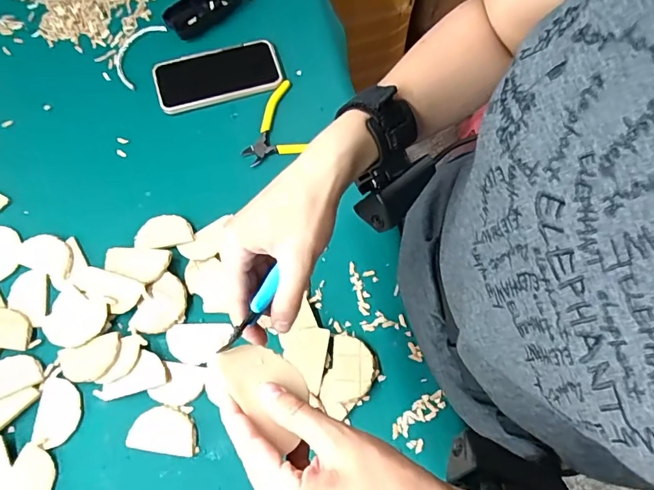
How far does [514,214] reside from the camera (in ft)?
0.73

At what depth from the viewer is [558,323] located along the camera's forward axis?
209mm

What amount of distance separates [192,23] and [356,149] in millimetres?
464

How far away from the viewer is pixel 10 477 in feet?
1.44

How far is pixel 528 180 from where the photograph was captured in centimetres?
21.0

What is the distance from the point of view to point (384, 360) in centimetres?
49.6

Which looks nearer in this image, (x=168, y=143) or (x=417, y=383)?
(x=417, y=383)

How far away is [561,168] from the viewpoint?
195mm

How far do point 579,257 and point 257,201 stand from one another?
7.49 inches

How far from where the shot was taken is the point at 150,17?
2.127ft

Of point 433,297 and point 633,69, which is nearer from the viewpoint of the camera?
point 633,69

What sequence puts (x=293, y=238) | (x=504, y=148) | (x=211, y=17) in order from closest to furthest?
(x=504, y=148), (x=293, y=238), (x=211, y=17)

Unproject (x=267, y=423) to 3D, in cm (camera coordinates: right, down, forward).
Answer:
(-3.4, 10.3, 26.5)

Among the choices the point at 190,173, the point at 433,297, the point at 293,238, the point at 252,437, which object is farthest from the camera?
the point at 190,173

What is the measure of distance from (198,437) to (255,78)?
0.43m

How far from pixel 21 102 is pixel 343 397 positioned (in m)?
0.56

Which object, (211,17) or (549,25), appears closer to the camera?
(549,25)

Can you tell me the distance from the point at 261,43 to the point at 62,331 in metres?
0.44

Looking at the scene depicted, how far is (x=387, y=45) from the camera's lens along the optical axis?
3.994 ft

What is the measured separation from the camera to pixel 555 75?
195 millimetres

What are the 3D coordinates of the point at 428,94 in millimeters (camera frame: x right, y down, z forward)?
(71, -106, 328)

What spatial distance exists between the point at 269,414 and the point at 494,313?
141mm

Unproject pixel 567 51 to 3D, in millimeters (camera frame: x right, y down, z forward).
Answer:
(97, -78, 190)
